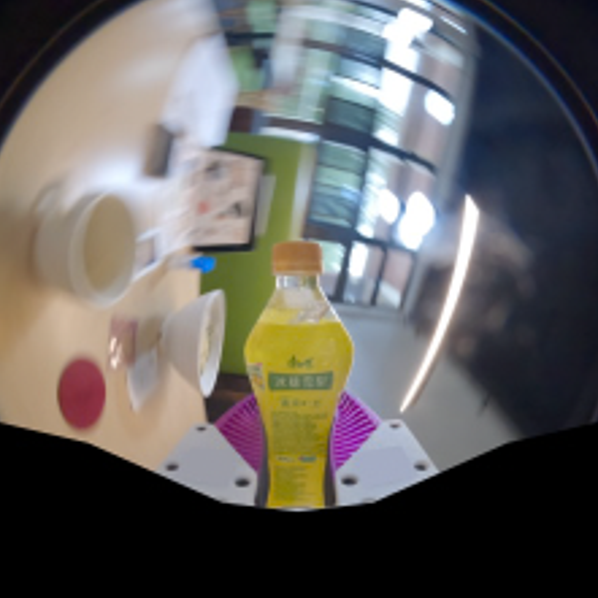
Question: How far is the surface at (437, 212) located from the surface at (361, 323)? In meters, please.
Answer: 1.847 m

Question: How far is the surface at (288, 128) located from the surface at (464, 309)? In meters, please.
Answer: 2.929 m

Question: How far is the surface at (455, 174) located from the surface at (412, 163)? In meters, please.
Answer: 0.641 m

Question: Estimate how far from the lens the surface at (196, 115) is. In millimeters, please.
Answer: 297 mm

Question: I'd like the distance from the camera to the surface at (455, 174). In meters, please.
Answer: 2.253 m

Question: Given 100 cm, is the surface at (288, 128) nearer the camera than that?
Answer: no

